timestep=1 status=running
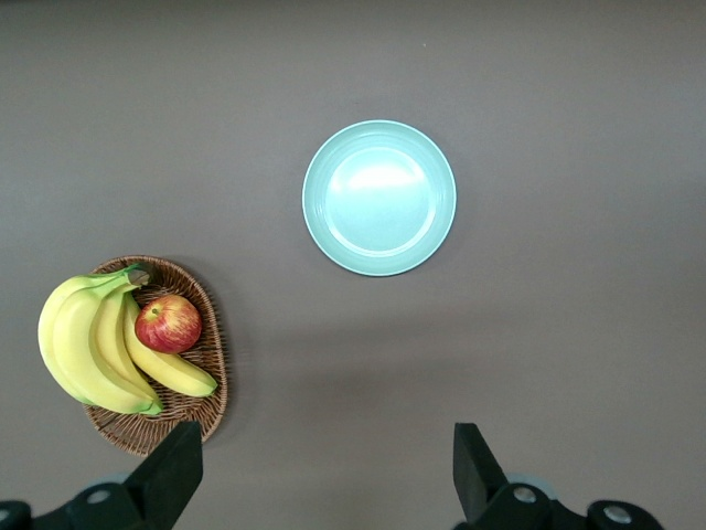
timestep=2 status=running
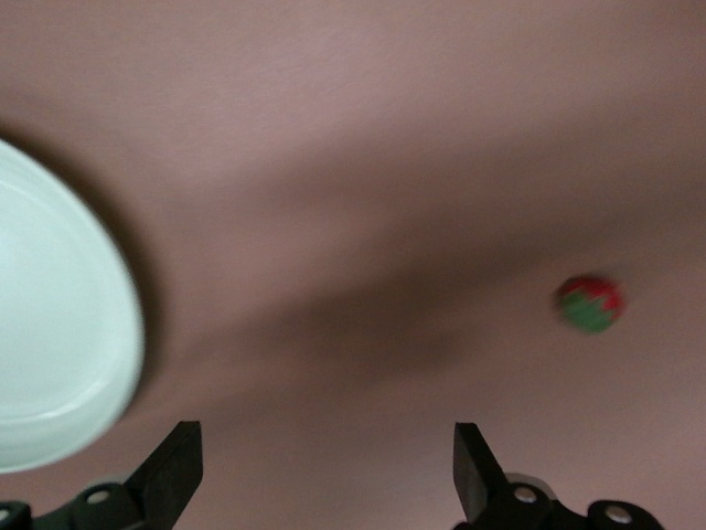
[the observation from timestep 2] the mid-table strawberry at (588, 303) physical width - 3.4 centimeters
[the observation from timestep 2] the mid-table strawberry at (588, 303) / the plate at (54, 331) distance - 30.0 centimeters
